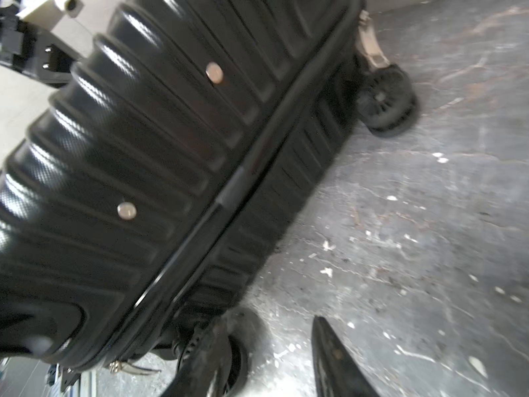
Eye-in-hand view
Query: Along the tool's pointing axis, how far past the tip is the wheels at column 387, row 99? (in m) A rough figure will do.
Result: 0.18 m.
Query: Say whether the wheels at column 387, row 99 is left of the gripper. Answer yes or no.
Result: No.
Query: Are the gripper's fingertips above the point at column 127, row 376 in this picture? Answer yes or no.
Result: Yes.
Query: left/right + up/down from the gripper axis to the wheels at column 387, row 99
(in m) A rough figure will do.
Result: 0.11 m to the right, 0.07 m up.
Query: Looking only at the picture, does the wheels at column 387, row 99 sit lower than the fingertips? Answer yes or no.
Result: No.
